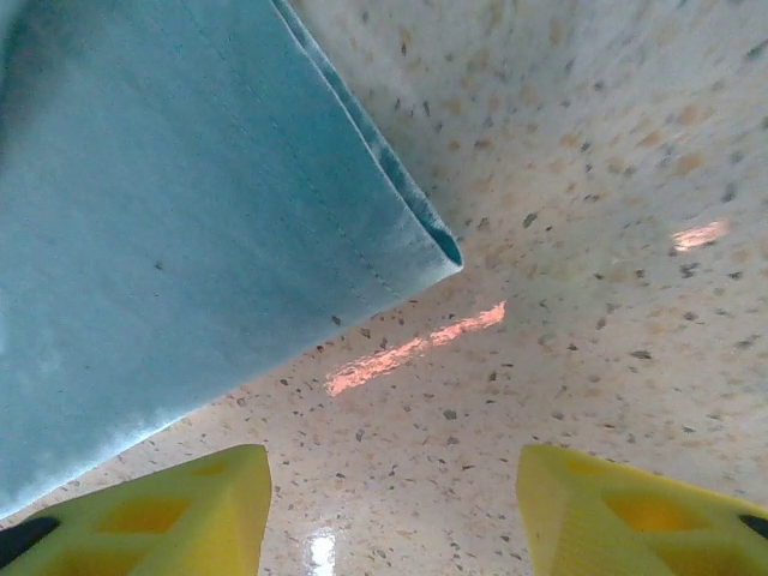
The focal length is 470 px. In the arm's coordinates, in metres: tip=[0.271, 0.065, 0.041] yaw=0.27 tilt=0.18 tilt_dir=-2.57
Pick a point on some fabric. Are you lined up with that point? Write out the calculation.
Fabric: pixel (209, 210)
Where the gripper would land: (413, 365)
Offset right in the picture ≈ -0.048 m
Offset up in the picture ≈ 0.040 m
Picture right, in the arm's axes = (cos(yaw), sin(yaw)) = (cos(0.27), sin(0.27)) = (0.964, 0.267)
Picture up, in the arm's axes = (-sin(yaw), cos(yaw)) = (-0.267, 0.964)
Move = offset right * picture right + offset up * picture up = -0.048 * (0.964, 0.267) + 0.040 * (-0.267, 0.964) = (-0.057, 0.026) m
Target = tip + move = (0.271, 0.065) + (-0.057, 0.026) = (0.214, 0.091) m
Length of the move = sqrt((-0.057)^2 + 0.026^2) = 0.063 m
Lined up (within 0.02 m)? 0.063 >= 0.02, so no
